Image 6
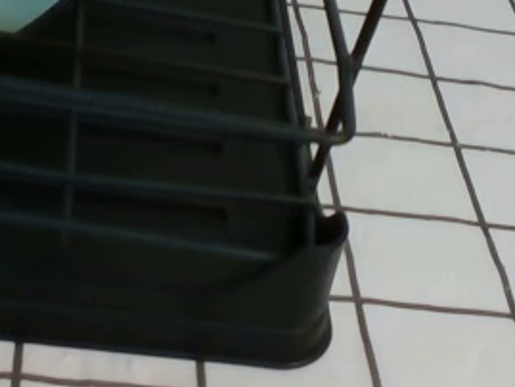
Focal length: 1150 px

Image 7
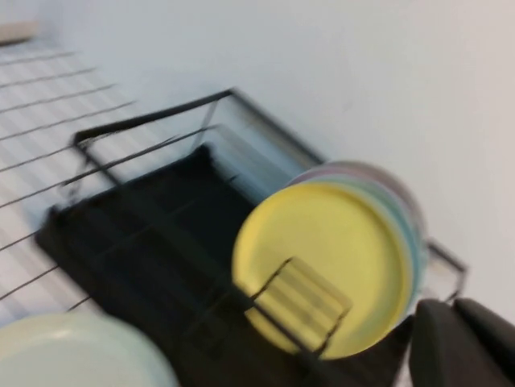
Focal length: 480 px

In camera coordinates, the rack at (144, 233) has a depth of 560 mm.
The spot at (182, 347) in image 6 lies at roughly 313 mm from the camera.
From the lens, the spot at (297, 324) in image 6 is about 319 mm away.
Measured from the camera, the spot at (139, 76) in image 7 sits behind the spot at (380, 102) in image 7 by 185 mm.
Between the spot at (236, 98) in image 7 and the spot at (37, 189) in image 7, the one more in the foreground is the spot at (37, 189) in image 7.
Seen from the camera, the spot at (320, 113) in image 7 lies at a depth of 655 mm.
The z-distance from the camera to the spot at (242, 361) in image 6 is 319 mm.
